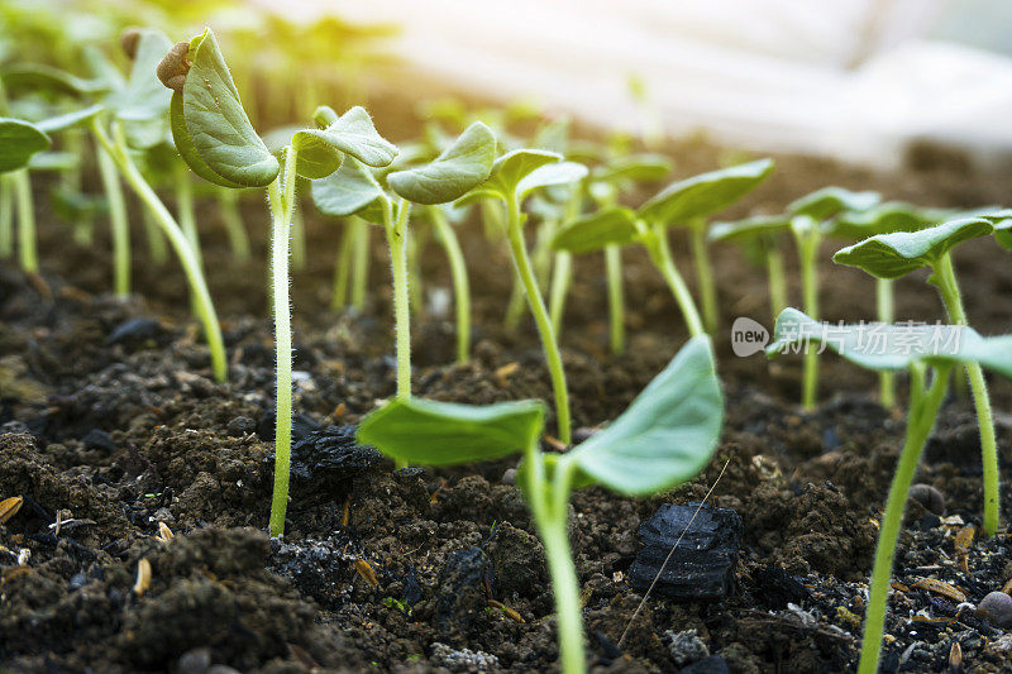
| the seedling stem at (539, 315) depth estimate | 9.1 inches |
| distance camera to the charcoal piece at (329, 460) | 8.4 inches |
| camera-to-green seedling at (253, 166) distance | 7.4 inches |
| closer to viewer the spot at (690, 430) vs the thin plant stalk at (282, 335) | The spot at (690, 430) |
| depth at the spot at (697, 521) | 8.1 inches |
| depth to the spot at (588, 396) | 11.1 inches |
